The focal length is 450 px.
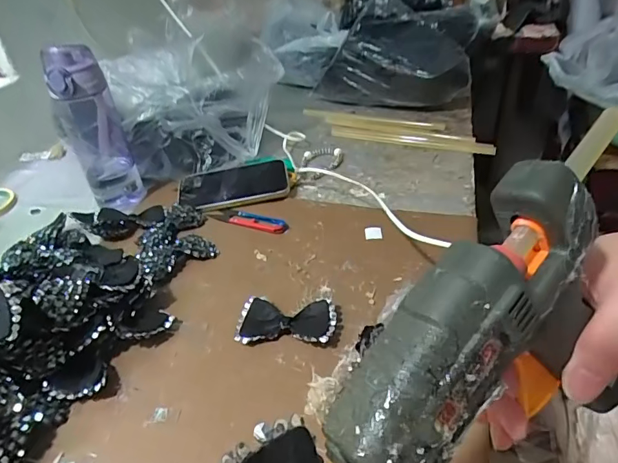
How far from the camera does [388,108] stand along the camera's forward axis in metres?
0.85

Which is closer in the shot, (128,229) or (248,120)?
(128,229)

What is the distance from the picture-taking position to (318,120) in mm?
866

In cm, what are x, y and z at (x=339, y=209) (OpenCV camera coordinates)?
(4.2, -2.9, 60.6)

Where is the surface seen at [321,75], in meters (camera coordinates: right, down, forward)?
(0.026, -0.325, 0.931)

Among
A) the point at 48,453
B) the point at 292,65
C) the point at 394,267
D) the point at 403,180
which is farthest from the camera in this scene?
the point at 292,65

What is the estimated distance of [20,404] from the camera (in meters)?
0.36

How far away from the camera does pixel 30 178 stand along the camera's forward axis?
2.501 ft

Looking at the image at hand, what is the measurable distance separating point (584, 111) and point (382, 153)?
814 mm

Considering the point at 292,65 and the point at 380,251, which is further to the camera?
the point at 292,65

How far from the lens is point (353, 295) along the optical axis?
0.48 metres

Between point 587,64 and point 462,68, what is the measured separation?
439mm

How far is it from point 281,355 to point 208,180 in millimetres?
407

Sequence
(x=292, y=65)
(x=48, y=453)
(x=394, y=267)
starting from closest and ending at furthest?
(x=48, y=453)
(x=394, y=267)
(x=292, y=65)

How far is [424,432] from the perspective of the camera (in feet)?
0.54

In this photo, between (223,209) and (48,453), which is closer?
(48,453)

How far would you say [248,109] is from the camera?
0.70 meters

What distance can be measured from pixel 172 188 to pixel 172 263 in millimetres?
190

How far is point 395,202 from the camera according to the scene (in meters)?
0.60

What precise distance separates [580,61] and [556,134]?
536 millimetres

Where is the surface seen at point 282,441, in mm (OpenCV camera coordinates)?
(-11, 86, 182)

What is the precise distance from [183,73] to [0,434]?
0.55 m

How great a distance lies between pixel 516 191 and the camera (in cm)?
19.7
